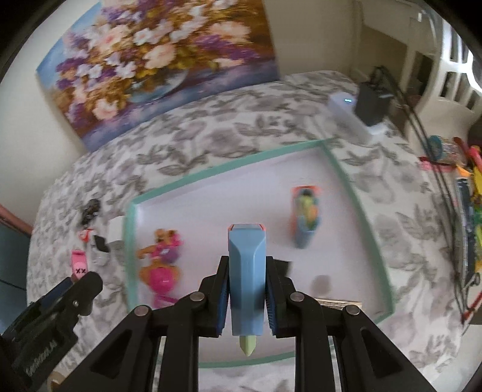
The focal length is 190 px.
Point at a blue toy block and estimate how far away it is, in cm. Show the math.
Pixel: (246, 240)
Edges: (229, 280), (265, 279)
Size in pixels = √((265 − 229)² + (280 − 279)²) = 36 px
Actual size ≈ 1.7 cm
Distance from the camera = focal length × actual size ÷ size in pixels = 190 × 1.7 ÷ 36 = 9.0 cm
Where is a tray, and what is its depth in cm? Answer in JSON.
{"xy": [248, 189], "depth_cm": 24.0}
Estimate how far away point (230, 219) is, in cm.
22.9
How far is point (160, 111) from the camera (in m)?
0.377
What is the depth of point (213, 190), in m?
0.251
